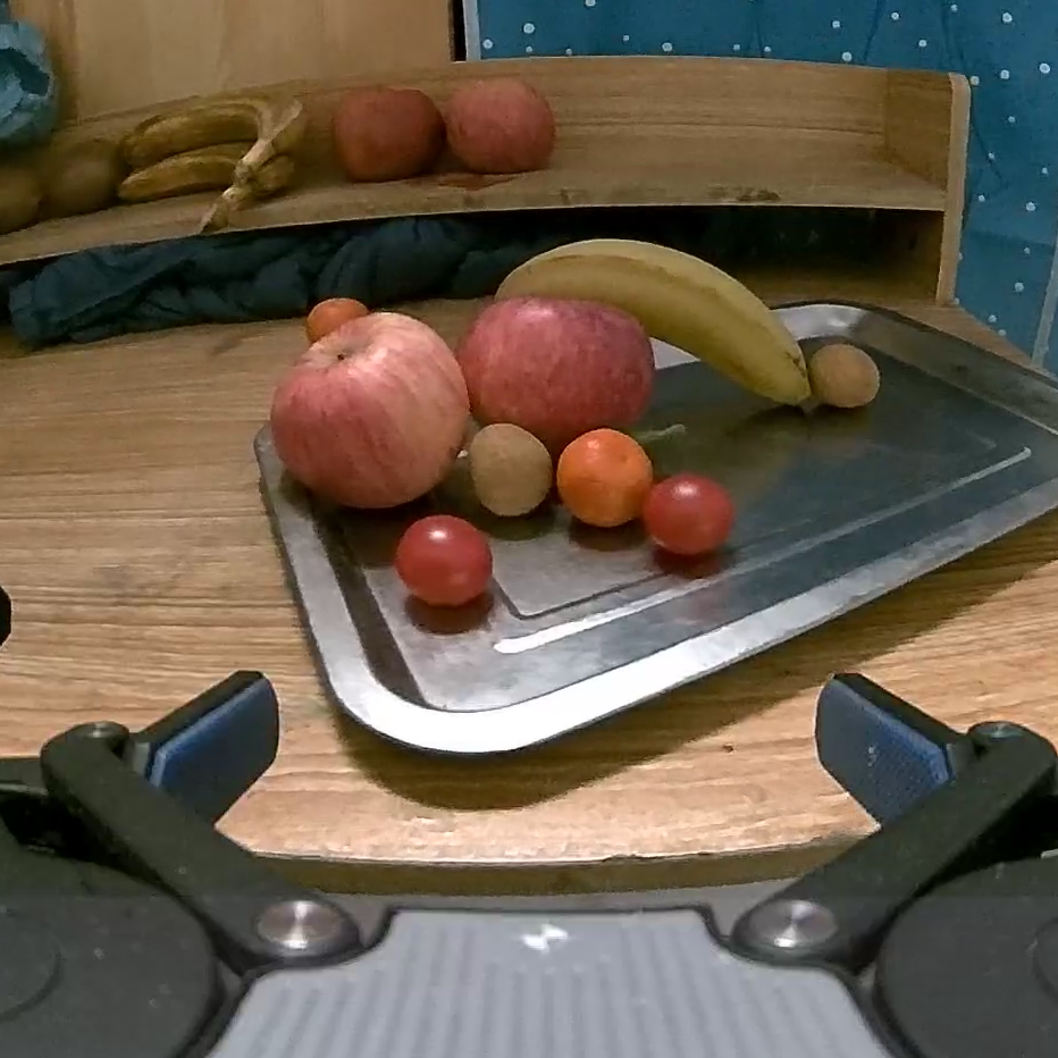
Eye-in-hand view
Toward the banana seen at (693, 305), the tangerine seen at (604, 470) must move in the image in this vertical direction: up.
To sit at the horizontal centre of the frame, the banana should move left.
